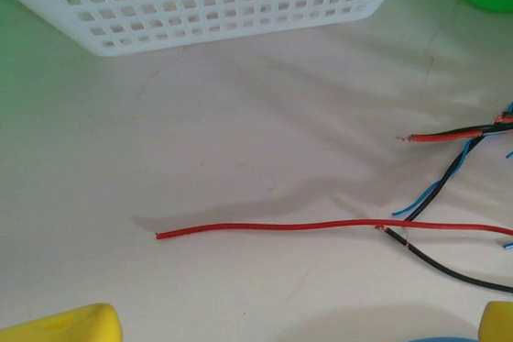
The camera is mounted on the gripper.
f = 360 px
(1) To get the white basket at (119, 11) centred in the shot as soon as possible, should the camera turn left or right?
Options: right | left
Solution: left
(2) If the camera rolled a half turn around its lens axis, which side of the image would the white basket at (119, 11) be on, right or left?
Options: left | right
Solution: right
